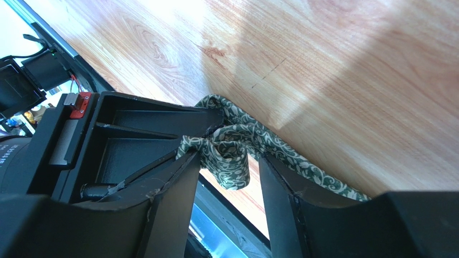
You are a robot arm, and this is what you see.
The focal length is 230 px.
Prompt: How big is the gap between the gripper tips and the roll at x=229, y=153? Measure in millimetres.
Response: 9 millimetres

